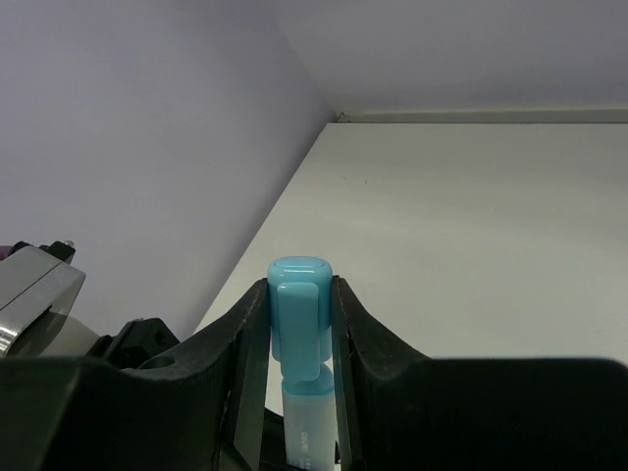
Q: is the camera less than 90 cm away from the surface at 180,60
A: yes
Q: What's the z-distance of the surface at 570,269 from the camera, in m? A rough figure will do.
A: 0.42
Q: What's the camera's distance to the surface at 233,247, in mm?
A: 739
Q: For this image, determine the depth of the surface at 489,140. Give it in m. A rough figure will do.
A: 0.57
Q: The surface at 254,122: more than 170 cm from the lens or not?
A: no
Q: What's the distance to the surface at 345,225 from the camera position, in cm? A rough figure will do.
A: 63
